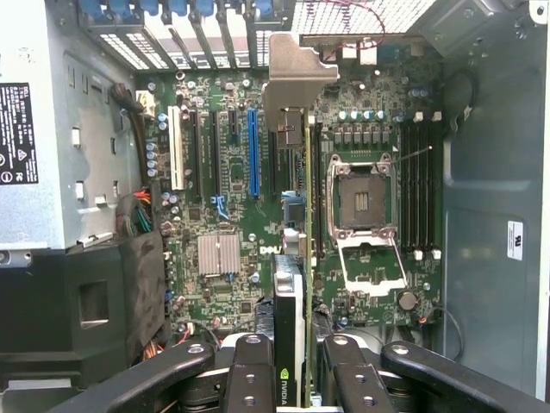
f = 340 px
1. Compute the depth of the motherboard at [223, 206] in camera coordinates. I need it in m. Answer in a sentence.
It's 0.369 m away.
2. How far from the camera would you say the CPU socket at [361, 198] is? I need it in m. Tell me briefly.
Somewhere near 0.372 m.
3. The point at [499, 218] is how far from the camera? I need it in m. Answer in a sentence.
The camera is 0.288 m from the point at [499, 218].
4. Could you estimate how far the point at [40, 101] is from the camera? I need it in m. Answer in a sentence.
The depth is 0.217 m.
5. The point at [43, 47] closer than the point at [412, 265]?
yes
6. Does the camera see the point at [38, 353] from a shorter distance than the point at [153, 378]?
no
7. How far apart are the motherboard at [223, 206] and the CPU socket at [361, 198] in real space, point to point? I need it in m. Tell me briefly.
approx 0.151 m
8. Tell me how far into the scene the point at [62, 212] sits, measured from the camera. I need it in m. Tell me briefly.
Close to 0.223 m.
